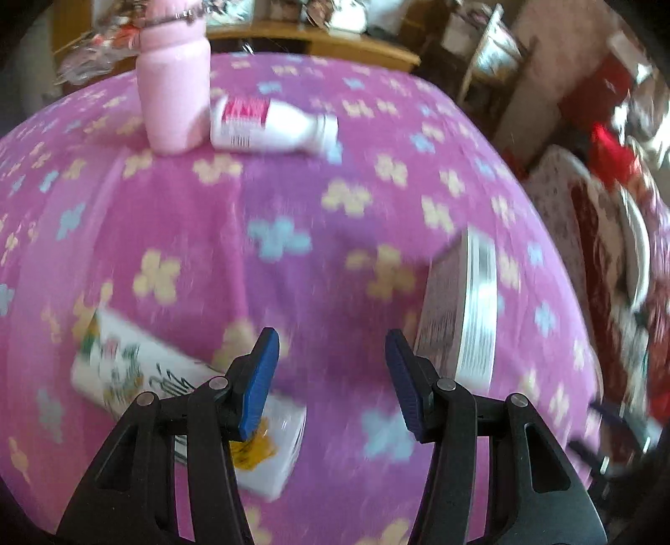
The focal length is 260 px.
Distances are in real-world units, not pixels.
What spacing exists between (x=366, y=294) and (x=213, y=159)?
0.177 m

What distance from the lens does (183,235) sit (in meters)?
0.160

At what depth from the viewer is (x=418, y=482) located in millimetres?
116

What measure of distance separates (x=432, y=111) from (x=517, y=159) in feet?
3.536

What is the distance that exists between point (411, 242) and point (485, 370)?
0.122m

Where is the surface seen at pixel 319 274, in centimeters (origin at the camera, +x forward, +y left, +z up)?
(17.0, 0.8, -0.1)

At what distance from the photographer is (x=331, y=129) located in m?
0.202

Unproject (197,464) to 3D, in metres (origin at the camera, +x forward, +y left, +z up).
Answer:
(0.043, 0.032, -0.045)

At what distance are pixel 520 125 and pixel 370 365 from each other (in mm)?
1655

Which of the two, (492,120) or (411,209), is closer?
(411,209)

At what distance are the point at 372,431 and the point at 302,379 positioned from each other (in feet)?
0.173

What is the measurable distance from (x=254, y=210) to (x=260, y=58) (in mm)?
415

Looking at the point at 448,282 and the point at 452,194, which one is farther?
the point at 452,194

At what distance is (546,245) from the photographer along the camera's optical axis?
0.274 m

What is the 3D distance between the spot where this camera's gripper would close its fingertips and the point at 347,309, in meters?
0.036

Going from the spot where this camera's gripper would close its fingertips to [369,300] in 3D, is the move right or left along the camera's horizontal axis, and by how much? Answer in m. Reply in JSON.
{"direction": "right", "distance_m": 0.025}

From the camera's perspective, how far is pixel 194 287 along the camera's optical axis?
14.6 centimetres

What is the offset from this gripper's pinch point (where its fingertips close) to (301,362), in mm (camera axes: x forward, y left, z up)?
(11, 17, -16)

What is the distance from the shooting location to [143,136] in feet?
0.654

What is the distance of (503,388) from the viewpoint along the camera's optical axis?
159 mm

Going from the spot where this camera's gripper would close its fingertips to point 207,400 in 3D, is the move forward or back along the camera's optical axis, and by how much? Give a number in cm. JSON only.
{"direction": "back", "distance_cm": 6.5}

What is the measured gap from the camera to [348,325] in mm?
158

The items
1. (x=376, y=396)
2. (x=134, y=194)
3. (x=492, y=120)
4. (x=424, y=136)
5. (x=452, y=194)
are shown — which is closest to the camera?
(x=376, y=396)

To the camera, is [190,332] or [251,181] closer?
[190,332]

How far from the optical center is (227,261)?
15.9cm

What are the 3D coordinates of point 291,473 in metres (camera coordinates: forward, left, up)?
(0.109, 0.022, -0.109)

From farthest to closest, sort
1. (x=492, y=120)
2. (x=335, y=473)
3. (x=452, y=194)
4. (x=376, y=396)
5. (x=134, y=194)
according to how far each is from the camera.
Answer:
(x=492, y=120), (x=452, y=194), (x=134, y=194), (x=376, y=396), (x=335, y=473)
